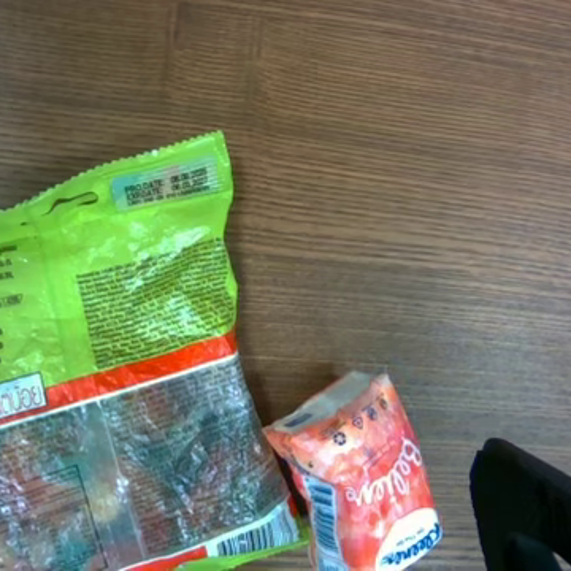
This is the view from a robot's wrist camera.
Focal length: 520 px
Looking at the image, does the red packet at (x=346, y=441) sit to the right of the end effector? yes
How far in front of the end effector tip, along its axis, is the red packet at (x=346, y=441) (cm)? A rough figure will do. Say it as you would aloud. seven centimetres
